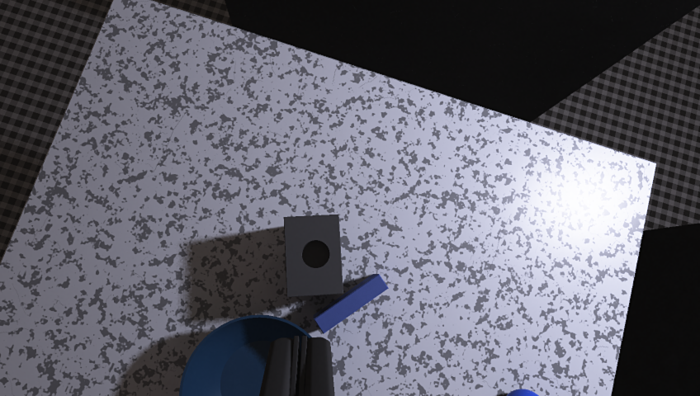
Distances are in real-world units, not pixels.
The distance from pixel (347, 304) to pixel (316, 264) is 4.4 cm.
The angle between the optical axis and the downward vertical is 10 degrees.
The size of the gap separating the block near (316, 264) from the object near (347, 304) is 0.5 cm.
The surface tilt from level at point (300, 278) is 0 degrees.
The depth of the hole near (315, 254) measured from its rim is 1.9 cm.
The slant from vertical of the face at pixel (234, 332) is 36 degrees.
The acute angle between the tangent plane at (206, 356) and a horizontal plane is 57 degrees.
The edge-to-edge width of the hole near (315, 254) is 2.3 cm.
